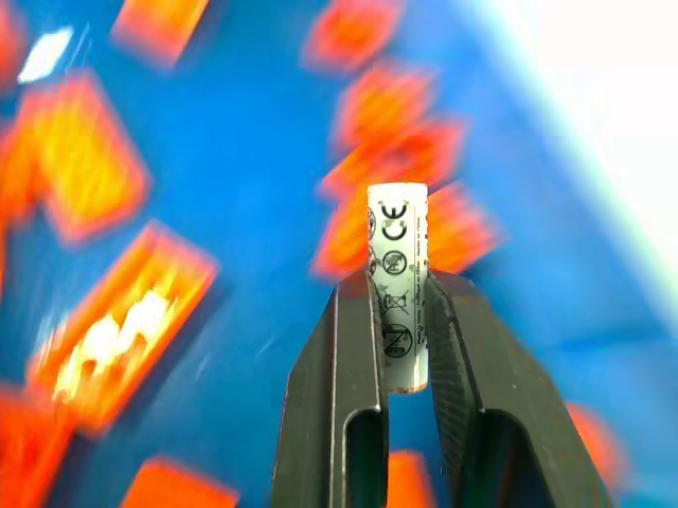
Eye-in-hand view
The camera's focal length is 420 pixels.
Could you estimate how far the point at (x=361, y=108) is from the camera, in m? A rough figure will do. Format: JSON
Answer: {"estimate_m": 0.19}
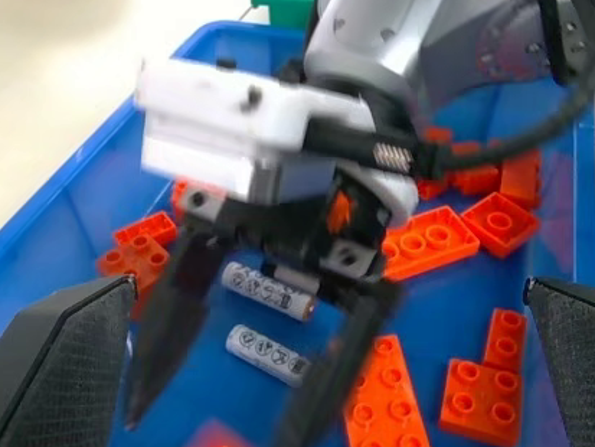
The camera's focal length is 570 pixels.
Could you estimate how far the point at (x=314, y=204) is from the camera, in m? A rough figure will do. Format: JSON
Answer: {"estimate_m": 0.18}
